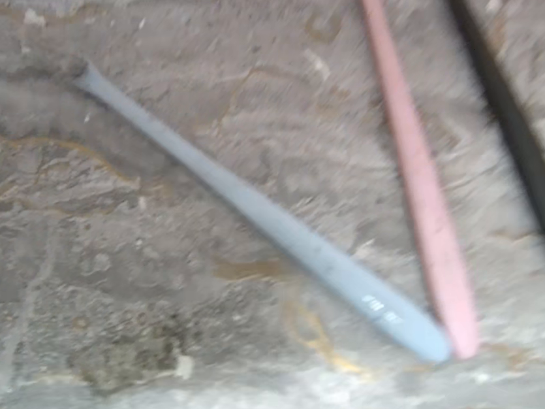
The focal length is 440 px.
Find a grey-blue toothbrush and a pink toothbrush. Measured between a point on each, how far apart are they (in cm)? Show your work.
Grey-blue toothbrush: pixel (371, 296), depth: about 16.7 cm
Pink toothbrush: pixel (450, 287), depth: about 16.7 cm
Offset in the image plane: about 3.0 cm
Depth offset = 16.7 - 16.7 = 0.0 cm
Total distance = sqrt(offset in the image plane^2 + depth offset^2) = sqrt(3.0^2 + 0.0^2) = 3.0 cm
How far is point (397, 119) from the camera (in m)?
0.167
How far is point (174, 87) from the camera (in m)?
0.159
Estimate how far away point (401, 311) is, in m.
0.168
